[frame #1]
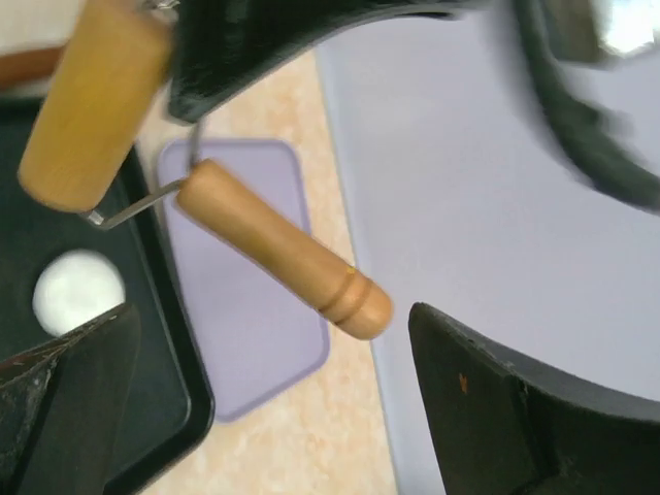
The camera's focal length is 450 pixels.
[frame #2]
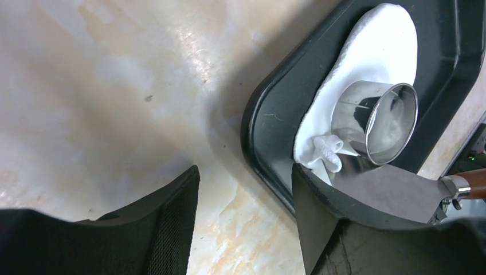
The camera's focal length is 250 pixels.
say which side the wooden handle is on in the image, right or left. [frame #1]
left
